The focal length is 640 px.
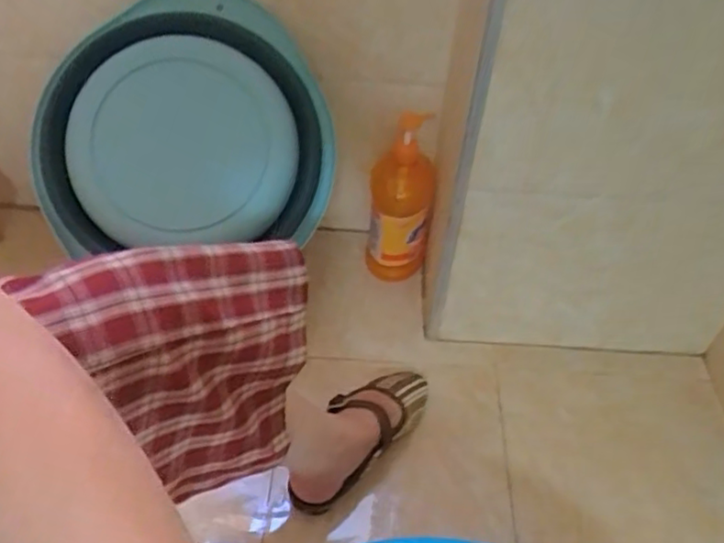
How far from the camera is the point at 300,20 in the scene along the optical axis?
86.9 centimetres

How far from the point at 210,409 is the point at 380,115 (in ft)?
1.86

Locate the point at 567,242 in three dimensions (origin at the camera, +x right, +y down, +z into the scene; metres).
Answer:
(0.261, -0.037, 0.819)

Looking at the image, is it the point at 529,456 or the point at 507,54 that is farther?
the point at 529,456

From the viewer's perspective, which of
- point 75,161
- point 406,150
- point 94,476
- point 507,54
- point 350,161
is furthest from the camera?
point 350,161

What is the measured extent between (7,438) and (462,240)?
66.2cm

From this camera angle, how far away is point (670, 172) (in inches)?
29.06

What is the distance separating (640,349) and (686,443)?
0.505 feet

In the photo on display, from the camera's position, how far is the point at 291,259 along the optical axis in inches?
21.39

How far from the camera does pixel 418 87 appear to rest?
92.4 centimetres

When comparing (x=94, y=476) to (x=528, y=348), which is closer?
(x=94, y=476)

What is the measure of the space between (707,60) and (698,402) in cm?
49.4

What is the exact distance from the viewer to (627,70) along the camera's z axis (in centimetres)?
65.0

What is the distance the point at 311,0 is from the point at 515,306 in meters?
0.50

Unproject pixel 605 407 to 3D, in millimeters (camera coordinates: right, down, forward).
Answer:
(340, 190, 902)

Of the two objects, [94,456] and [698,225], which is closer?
[94,456]

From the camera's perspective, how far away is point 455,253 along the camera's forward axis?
0.85m

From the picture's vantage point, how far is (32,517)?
232mm

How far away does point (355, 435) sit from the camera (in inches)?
28.83

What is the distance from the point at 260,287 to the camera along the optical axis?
0.51 metres

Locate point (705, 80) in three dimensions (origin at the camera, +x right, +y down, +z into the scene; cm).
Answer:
(35.0, -19.5, 65.8)

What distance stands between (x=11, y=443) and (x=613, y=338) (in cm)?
87.4

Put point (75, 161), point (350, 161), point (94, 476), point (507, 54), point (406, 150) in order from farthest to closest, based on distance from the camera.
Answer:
point (350, 161) > point (406, 150) > point (75, 161) > point (507, 54) > point (94, 476)
